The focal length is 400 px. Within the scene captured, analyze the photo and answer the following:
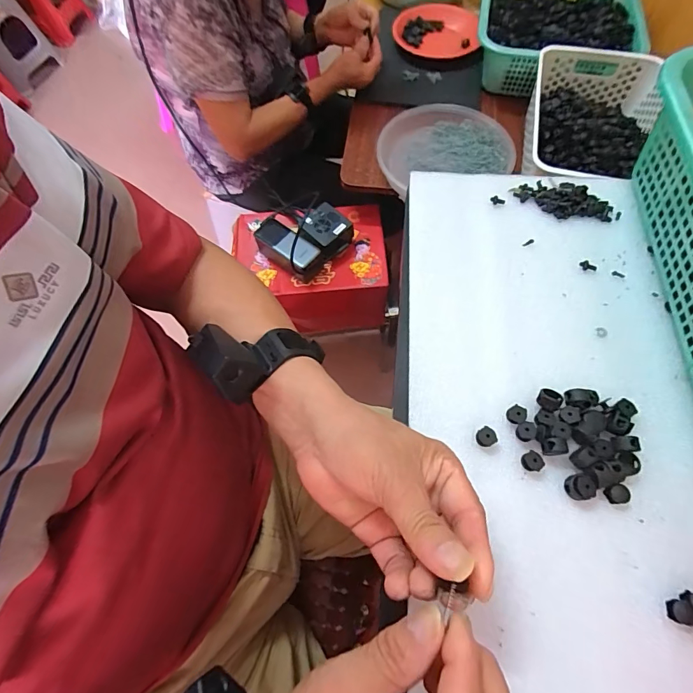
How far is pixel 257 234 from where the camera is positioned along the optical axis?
0.752 meters

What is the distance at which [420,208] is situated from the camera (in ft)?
1.329

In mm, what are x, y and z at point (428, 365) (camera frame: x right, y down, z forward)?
(69, 16, 333)

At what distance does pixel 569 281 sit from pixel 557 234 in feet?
0.183

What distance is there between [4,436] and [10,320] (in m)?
0.061

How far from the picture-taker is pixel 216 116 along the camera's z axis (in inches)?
29.60

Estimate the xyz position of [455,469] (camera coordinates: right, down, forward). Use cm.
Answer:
(6.5, 7.4, 23.9)

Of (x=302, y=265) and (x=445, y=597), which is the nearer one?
(x=445, y=597)

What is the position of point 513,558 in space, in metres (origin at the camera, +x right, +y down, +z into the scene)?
(0.113, 0.144, 0.270)

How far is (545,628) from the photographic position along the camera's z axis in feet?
0.824

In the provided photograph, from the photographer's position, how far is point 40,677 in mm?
227

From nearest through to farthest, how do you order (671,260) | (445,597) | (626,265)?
(445,597) < (671,260) < (626,265)

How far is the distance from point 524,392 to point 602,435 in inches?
2.35

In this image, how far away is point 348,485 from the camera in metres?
0.236

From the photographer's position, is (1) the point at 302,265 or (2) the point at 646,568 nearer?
(2) the point at 646,568

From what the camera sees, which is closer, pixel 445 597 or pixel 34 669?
pixel 445 597

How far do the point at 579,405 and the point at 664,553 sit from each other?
10.7cm

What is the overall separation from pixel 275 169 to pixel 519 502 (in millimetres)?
882

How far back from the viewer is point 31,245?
0.220 m

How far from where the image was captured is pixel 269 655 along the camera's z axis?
0.401 meters

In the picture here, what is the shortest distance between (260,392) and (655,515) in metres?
0.291

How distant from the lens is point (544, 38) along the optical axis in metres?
0.878

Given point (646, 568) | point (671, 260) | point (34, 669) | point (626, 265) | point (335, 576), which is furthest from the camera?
point (335, 576)
